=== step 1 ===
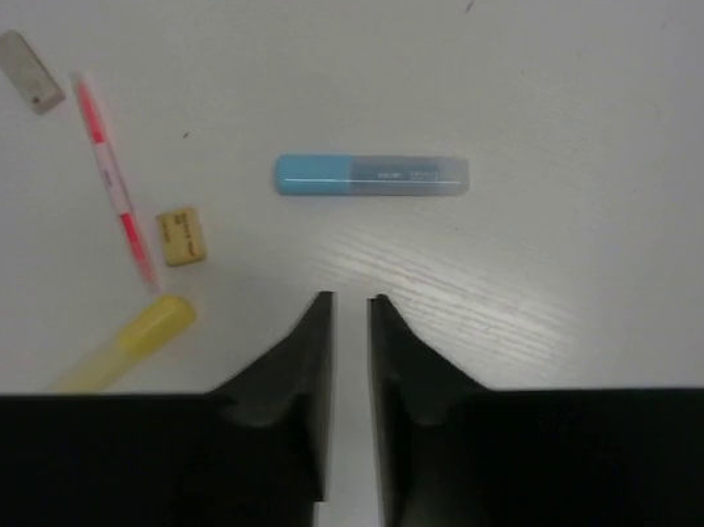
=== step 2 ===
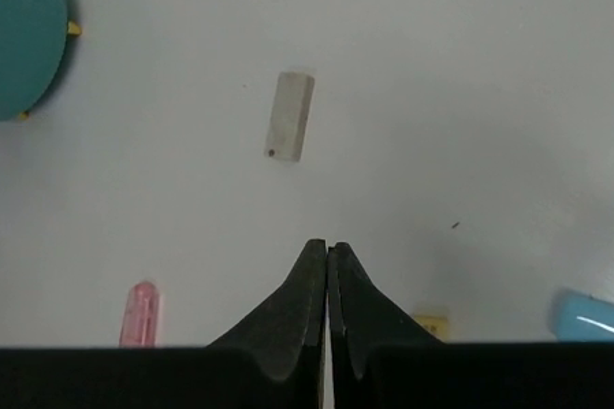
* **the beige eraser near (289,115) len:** 6 cm.
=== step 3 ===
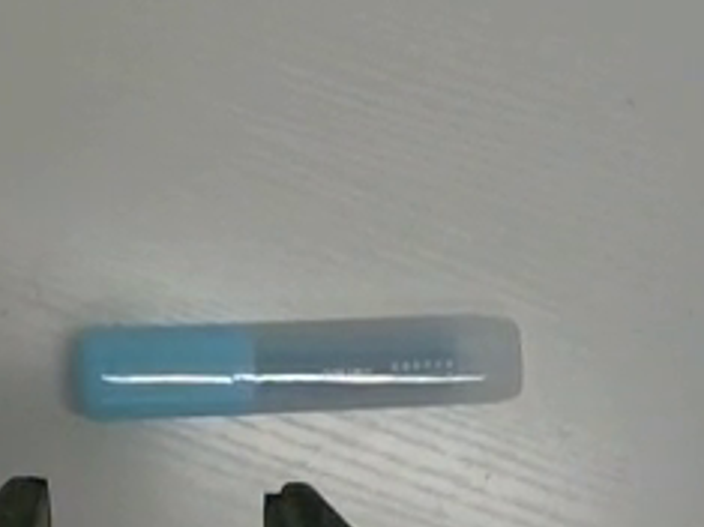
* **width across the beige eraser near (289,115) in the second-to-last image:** 2 cm.
